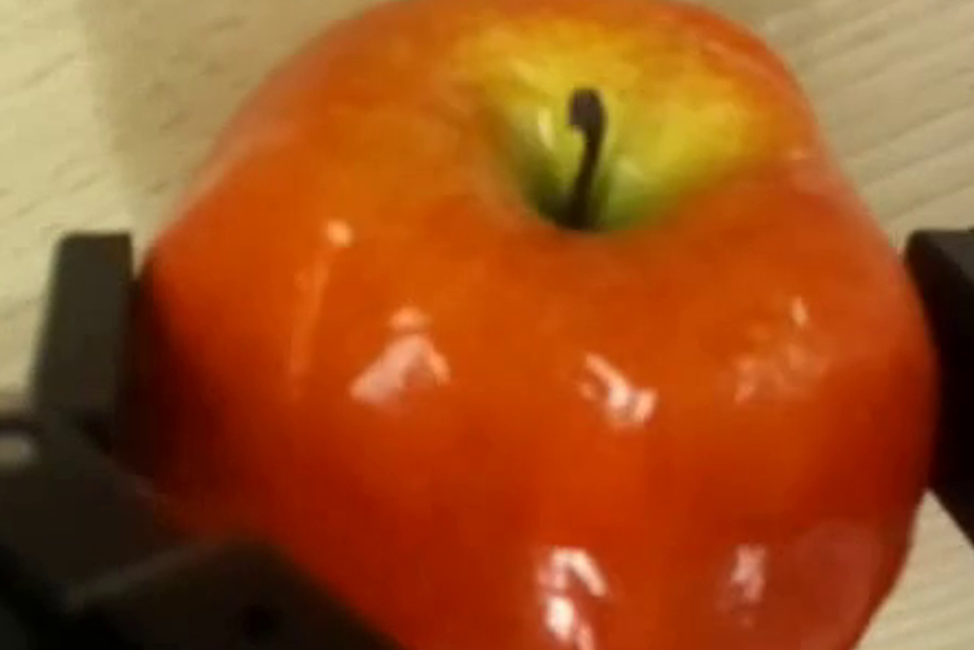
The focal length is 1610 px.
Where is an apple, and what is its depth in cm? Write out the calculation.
Location: (546, 370)
Endpoints: (143, 333), (926, 333)
Size in the image = 926 - 143 = 783 px
Real size: about 6.8 cm
Depth = focal length * real size / size in the image = 1610 * 6.8 / 783 = 14.0 cm
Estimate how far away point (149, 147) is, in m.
0.20
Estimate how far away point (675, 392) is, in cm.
12.7
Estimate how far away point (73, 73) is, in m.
0.19
